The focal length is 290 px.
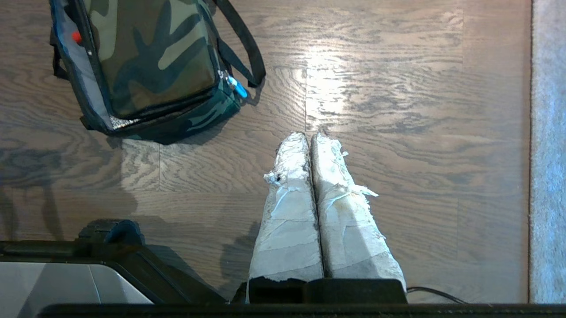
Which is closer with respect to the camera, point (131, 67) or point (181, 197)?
point (131, 67)

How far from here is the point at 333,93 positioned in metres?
0.56

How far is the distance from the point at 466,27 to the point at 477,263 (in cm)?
46.7

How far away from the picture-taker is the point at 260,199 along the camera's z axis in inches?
22.42

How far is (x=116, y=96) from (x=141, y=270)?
0.25 m

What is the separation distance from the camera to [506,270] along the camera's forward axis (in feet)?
1.85

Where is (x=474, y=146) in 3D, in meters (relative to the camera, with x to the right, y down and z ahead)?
(0.374, -0.027, 0.559)

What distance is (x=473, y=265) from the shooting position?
56.0cm

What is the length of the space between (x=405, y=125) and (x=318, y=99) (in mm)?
179

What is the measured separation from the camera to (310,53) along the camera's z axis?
56.7 cm

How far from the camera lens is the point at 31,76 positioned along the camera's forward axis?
575 millimetres

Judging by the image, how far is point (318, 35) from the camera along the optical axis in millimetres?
566

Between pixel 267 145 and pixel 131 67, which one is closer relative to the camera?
pixel 131 67

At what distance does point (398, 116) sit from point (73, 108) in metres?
0.65

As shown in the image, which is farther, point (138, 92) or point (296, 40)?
point (296, 40)

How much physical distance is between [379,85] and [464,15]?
218 millimetres

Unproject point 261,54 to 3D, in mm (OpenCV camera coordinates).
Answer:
(-45, -210, 568)

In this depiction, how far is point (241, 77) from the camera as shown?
0.54 meters

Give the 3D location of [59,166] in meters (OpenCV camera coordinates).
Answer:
(-0.454, 0.013, 0.573)

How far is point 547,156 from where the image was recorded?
56.1 centimetres

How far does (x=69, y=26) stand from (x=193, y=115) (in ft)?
0.75
